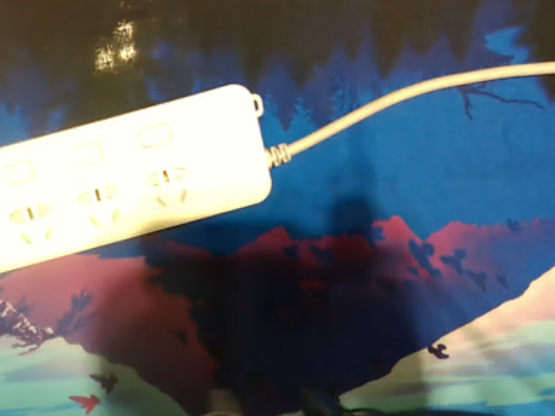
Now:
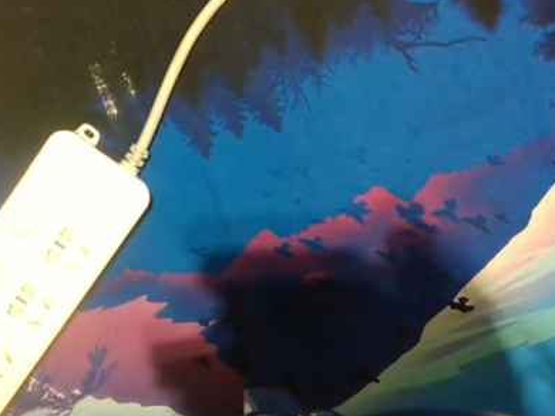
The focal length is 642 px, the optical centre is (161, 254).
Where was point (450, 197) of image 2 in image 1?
[461, 247]
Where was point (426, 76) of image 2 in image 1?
[478, 125]
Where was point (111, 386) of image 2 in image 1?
[84, 334]
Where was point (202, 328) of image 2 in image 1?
[190, 304]
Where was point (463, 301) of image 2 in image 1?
[440, 348]
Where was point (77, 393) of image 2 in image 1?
[49, 332]
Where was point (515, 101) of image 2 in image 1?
[551, 175]
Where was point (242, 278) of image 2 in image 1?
[244, 267]
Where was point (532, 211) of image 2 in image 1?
[531, 283]
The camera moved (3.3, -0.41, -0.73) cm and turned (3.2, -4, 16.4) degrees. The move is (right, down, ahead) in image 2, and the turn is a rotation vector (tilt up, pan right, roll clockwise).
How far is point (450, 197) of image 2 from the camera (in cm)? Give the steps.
Match in image 1: (461, 247)
Lens distortion: small
Corrected for the turn = (461, 247) rotated by (-3.2, 4, -16.4) degrees = (506, 189)
Shift in x = 506 - 450 = 56 px
Pixels from centre = 506 - 161 = 345 px
Depth = (focal length * move right - pixels from centre * move ahead) / shift = (642 * 3.3 - 345 * (-0.73)) / 56 = (2118.6 - (-251.85)) / 56 = 2370.45 / 56 = 42.3 cm
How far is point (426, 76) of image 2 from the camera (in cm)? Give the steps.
Match in image 1: (478, 125)
Lens distortion: small
Corrected for the turn = (478, 125) rotated by (-3.2, 4, -16.4) degrees = (484, 65)
Shift in x = 484 - 426 = 58 px
Pixels from centre = 484 - 161 = 323 px
Depth = (focal length * move right - pixels from centre * move ahead) / shift = (642 * 3.3 - 323 * (-0.73)) / 58 = (2118.6 - (-235.79)) / 58 = 2354.39 / 58 = 40.6 cm
